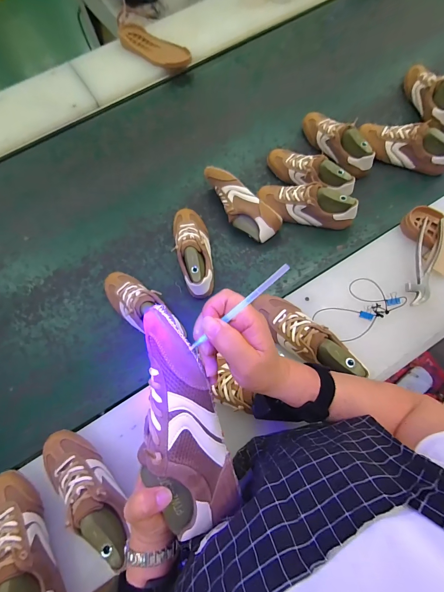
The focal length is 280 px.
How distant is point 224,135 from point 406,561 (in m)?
0.975

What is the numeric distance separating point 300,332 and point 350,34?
116.9cm

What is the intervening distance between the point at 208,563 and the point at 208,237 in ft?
2.038

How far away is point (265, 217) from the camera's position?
0.707m

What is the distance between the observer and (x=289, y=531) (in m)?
0.211

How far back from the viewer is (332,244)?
727 millimetres

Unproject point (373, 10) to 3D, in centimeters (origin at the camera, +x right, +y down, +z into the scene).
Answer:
(55.3, -104.2, 102.6)

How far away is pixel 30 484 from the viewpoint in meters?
0.519

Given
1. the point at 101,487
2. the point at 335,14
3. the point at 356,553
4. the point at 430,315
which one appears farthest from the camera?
the point at 335,14

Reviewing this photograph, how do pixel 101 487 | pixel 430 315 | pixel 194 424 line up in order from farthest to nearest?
pixel 430 315 → pixel 101 487 → pixel 194 424

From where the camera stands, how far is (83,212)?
784mm

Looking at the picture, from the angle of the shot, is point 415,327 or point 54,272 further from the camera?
point 54,272

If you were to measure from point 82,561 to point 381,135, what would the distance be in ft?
3.871

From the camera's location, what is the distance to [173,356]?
0.276m

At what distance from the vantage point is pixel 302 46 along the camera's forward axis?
3.404ft

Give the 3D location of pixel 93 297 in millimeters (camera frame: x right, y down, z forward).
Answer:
(-323, 3, 708)

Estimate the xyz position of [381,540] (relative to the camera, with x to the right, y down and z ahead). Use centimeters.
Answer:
(10.1, 15.4, 17.7)

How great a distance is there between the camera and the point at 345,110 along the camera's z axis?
0.873 m

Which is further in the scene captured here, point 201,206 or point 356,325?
point 201,206

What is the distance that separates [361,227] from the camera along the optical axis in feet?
2.419

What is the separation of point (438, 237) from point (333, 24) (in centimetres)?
96.8

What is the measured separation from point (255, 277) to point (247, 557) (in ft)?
1.819

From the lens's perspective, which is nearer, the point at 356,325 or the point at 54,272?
the point at 356,325
